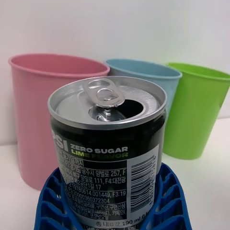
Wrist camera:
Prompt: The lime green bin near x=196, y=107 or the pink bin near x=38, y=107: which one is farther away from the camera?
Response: lime green bin

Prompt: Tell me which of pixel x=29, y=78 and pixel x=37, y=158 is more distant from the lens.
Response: pixel x=37, y=158

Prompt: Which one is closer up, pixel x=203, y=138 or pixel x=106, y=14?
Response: pixel x=106, y=14

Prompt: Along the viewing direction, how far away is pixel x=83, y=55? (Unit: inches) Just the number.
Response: 16.8

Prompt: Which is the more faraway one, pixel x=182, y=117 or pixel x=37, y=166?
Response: pixel x=182, y=117

